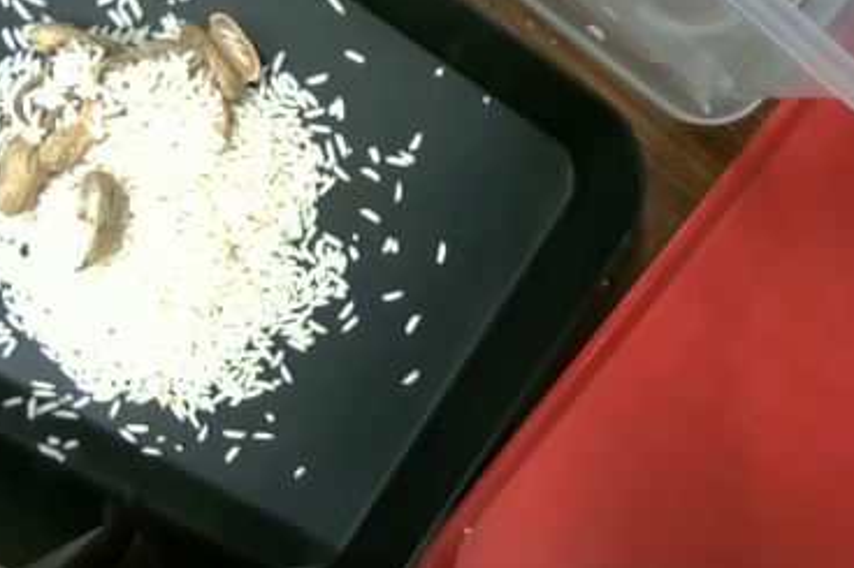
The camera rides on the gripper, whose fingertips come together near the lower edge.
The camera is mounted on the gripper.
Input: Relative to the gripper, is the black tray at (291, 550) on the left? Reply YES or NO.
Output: YES
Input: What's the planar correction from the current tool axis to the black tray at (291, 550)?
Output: Left: 7.5 cm, down: 11.0 cm.
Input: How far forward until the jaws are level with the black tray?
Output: Approx. 11.2 cm.
